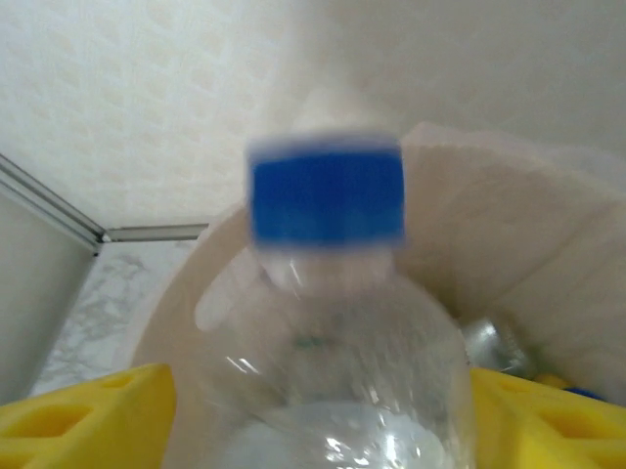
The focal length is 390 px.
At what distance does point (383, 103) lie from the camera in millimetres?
392

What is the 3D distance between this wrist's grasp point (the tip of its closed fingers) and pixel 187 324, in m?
0.152

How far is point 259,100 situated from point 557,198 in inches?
12.43

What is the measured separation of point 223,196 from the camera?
59.3cm

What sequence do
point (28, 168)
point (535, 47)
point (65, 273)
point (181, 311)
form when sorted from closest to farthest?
point (181, 311)
point (535, 47)
point (28, 168)
point (65, 273)

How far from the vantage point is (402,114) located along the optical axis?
401 mm

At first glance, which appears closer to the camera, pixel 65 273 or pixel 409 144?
pixel 409 144

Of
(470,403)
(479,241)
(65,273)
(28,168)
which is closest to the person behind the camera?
(470,403)

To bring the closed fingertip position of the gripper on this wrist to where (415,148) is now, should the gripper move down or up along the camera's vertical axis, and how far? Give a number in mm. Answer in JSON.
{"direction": "up", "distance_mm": 85}

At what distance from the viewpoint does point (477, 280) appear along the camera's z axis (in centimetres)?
29.4

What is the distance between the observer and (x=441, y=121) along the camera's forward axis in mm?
401

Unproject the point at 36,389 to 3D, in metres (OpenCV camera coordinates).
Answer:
(-0.430, 0.236, 0.593)

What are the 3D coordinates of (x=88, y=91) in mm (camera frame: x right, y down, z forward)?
(-260, -170, 441)

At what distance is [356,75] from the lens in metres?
0.368

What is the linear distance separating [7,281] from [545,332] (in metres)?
0.766

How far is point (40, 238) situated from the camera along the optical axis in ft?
2.266

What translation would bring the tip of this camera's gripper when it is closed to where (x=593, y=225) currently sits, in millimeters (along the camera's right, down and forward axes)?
(130, -42, 85)

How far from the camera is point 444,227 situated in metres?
0.257

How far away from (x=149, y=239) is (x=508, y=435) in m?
0.711

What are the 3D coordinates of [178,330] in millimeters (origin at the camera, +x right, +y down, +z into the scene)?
(-77, 53, 220)

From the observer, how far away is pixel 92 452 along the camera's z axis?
0.200 feet

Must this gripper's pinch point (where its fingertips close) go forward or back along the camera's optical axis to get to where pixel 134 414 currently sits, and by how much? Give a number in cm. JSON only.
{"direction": "back", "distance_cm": 1.9}

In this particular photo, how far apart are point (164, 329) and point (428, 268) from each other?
0.654 feet

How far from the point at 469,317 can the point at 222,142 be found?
34.8 centimetres

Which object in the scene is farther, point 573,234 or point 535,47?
point 535,47

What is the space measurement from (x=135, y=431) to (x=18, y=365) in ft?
2.464

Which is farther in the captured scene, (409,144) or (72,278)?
(72,278)
